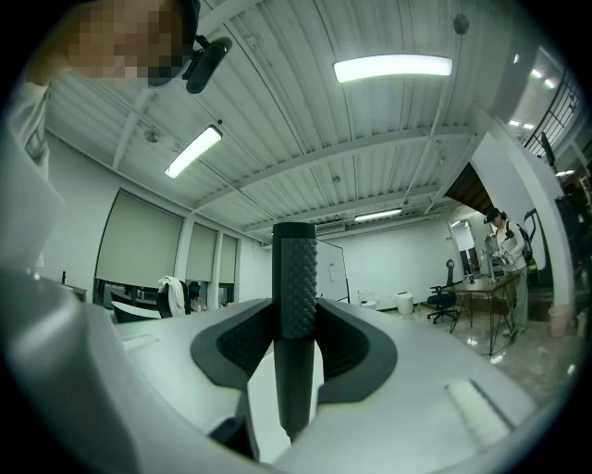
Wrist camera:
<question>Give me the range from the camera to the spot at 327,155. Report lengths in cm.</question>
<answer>180.6 cm</answer>
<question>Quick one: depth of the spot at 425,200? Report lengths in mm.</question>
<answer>3110 mm</answer>
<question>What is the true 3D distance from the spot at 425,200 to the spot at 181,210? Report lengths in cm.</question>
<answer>638.3 cm</answer>
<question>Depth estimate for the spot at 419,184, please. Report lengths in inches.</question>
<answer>102.8 in</answer>
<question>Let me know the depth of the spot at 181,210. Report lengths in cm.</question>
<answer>276.3 cm</answer>
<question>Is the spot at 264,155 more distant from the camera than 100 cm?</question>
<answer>yes</answer>
